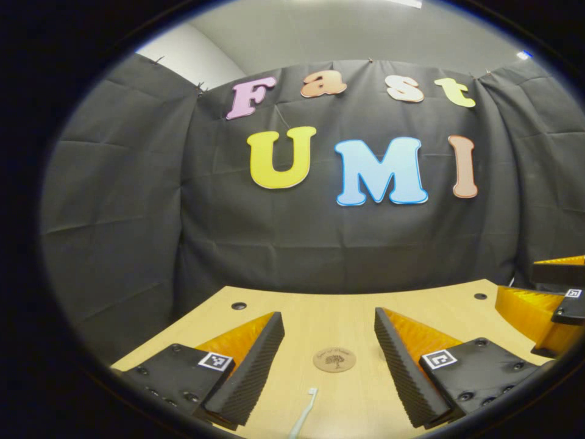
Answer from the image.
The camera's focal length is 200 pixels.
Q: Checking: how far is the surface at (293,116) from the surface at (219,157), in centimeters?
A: 48.7 cm
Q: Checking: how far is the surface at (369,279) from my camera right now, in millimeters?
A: 793 mm
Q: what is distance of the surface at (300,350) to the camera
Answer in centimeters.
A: 40.4 cm
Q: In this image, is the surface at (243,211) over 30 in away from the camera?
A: yes
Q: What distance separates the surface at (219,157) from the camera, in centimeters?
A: 101.8 cm
